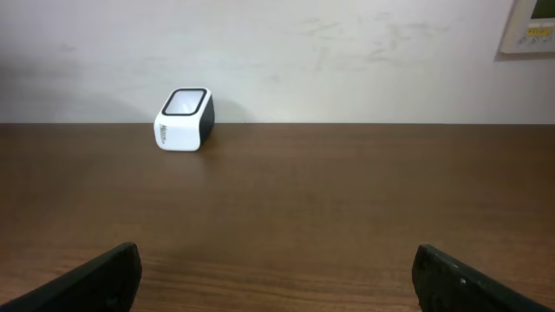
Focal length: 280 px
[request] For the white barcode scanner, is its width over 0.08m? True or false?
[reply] true
